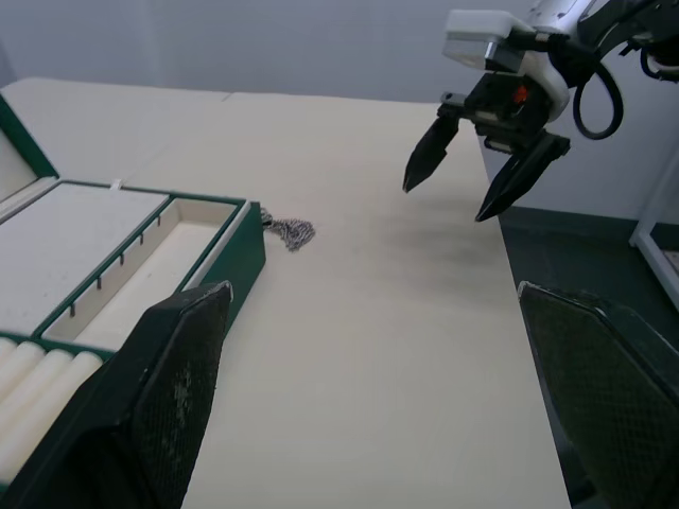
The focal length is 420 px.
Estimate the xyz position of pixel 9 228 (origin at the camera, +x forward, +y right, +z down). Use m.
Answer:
(0.264, -0.212, -0.016)

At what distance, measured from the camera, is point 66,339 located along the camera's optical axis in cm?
21.5

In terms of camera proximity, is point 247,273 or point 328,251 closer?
point 247,273

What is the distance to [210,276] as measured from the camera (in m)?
0.243

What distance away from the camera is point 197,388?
7.6 cm

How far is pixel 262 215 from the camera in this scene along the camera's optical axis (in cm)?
37.2

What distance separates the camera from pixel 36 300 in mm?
216

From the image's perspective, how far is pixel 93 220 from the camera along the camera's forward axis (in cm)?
27.4

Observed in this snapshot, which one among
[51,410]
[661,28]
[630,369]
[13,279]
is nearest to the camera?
[630,369]

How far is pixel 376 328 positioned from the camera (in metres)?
0.284

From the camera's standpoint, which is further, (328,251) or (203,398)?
(328,251)

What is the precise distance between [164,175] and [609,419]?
0.447m

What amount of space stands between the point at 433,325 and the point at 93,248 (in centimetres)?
22.3

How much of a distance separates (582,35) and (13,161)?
42.6 centimetres

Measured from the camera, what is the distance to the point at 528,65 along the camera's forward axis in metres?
0.279

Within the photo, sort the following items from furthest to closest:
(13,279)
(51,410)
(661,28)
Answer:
(661,28), (13,279), (51,410)

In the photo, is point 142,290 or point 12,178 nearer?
point 142,290

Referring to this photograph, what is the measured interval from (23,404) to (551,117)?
1.168 feet

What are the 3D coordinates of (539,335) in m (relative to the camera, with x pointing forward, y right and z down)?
(0.093, 0.045, 0.019)

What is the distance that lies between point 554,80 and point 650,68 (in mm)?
103

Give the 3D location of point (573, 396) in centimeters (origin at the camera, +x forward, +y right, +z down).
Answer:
(7.9, 4.5, 2.8)

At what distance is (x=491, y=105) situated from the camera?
0.986 ft

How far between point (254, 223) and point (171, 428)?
239 mm
